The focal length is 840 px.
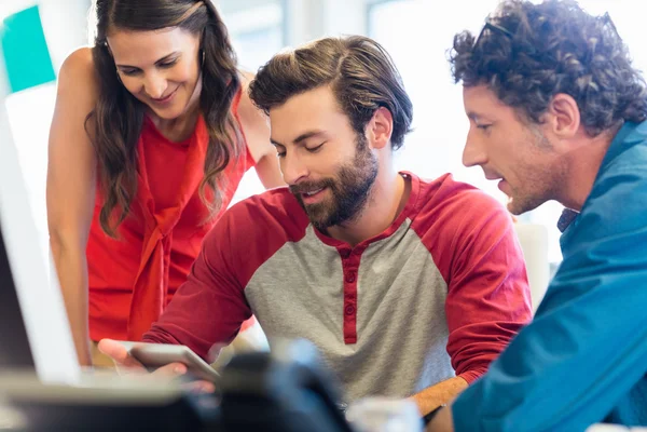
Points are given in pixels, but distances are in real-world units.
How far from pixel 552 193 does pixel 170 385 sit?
851 mm

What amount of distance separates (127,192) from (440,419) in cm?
102

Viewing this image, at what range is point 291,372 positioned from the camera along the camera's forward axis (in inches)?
17.8

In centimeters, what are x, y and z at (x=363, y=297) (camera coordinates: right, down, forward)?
(7, 15, 154)

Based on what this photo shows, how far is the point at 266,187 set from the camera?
6.73 ft

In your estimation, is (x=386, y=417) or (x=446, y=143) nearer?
(x=386, y=417)

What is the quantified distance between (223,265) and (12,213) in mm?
1087

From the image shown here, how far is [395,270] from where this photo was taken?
1.54 meters

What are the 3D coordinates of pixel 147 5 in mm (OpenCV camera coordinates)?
(-367, -437, 1752)

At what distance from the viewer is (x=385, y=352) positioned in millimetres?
1492

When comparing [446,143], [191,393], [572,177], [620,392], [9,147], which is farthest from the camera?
[446,143]

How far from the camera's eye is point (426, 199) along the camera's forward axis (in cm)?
160

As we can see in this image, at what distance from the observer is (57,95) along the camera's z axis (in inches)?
73.5

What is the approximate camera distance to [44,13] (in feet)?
11.9

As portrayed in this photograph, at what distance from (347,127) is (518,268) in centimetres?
43

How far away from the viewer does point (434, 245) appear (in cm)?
151

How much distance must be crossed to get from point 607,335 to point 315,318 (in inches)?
28.5

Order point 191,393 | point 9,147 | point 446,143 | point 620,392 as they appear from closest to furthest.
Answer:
1. point 191,393
2. point 9,147
3. point 620,392
4. point 446,143

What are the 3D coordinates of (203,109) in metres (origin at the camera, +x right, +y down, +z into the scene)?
(-0.27, -0.24, 1.91)

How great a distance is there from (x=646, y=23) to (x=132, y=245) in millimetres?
1832

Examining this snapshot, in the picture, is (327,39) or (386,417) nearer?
(386,417)

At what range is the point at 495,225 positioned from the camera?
1.49 meters
